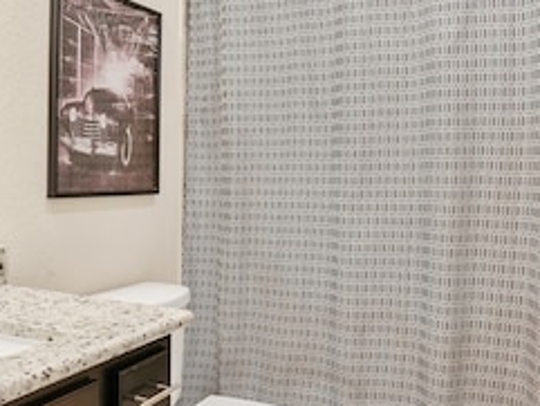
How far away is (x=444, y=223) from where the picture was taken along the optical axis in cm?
210

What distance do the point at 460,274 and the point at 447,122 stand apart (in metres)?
0.48

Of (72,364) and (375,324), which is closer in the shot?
(72,364)

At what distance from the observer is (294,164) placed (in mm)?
2297

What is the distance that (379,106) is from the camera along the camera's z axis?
2.18m

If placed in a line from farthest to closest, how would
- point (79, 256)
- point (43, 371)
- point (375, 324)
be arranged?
1. point (375, 324)
2. point (79, 256)
3. point (43, 371)

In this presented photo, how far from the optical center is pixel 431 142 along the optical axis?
2.12 m

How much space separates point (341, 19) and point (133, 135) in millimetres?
820

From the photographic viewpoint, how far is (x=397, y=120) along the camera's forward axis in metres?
2.16

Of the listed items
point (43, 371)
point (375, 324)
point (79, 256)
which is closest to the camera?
point (43, 371)

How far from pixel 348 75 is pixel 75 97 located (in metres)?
0.94

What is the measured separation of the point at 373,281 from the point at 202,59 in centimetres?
103

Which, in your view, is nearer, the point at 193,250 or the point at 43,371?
the point at 43,371

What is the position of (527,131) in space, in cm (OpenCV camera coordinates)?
(75, -22, 200)

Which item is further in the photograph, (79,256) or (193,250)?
(193,250)

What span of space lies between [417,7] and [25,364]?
1690mm

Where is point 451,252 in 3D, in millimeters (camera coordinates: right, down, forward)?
(556, 153, 2089)

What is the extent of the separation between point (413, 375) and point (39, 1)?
1.64 meters

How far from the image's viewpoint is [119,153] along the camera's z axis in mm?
2028

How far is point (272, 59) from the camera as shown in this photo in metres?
2.32

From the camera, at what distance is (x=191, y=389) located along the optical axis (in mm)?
2420

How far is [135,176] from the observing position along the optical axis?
211cm

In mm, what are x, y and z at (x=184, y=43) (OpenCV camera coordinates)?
(-336, -609, 2406)
